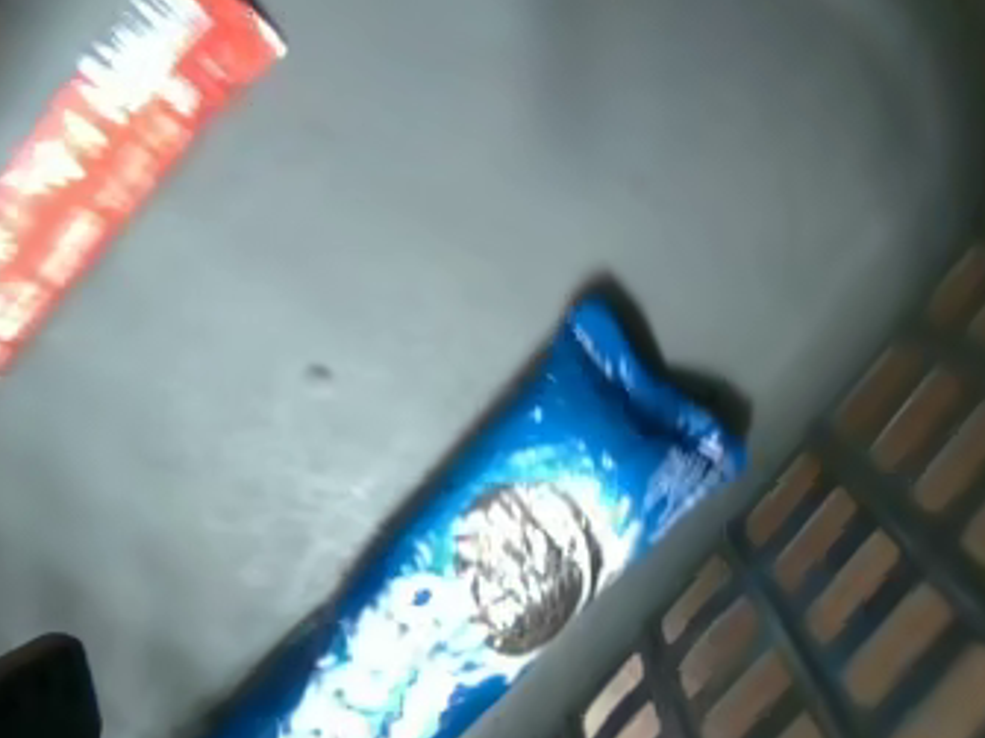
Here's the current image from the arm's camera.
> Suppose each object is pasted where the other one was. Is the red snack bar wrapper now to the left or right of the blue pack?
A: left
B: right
B
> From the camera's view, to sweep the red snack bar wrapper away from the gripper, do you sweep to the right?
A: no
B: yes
A
